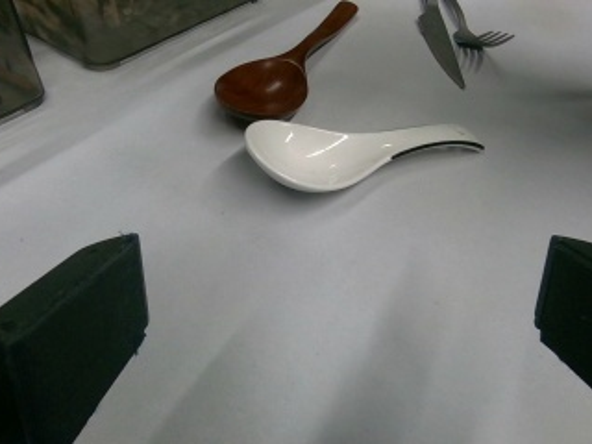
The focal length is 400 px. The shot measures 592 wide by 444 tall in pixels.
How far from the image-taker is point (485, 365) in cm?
13.9

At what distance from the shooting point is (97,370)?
0.073 metres

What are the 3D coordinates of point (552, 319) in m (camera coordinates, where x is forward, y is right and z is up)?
(0.077, 0.050, -0.019)

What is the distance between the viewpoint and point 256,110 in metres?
0.186

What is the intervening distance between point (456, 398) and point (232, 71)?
174 mm

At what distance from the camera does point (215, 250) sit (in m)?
0.152

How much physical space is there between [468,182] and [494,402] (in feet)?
0.354

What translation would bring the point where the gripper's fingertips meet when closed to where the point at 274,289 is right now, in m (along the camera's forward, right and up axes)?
(0.032, -0.020, -0.017)

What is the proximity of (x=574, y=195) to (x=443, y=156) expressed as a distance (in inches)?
2.86

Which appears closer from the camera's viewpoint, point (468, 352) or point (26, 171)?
point (468, 352)

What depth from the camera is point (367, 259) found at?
16.0 centimetres

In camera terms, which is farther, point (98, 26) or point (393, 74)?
point (393, 74)

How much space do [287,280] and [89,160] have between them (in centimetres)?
9.9

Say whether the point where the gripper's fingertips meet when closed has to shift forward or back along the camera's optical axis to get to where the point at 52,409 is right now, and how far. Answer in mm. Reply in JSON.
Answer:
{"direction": "back", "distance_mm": 51}

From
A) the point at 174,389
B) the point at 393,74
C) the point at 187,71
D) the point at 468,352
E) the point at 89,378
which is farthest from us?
the point at 393,74

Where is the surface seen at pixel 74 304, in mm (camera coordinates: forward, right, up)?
(66, -36, -13)

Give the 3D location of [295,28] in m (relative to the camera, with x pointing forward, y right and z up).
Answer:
(0.275, -0.001, 0.132)

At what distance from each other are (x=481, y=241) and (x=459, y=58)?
17.2cm

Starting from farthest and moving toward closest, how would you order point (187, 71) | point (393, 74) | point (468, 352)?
point (393, 74) > point (187, 71) > point (468, 352)

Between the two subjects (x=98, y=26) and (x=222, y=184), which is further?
(x=98, y=26)

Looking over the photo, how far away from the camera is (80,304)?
0.221 ft

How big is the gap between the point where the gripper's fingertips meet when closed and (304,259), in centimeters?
4.4

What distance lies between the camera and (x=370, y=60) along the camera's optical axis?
0.863 ft

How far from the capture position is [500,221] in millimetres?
186

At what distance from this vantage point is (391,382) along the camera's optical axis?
13.0 centimetres

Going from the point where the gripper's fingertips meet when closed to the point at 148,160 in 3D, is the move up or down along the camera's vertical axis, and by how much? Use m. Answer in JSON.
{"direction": "up", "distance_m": 0.034}

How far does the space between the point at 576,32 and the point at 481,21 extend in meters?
0.102
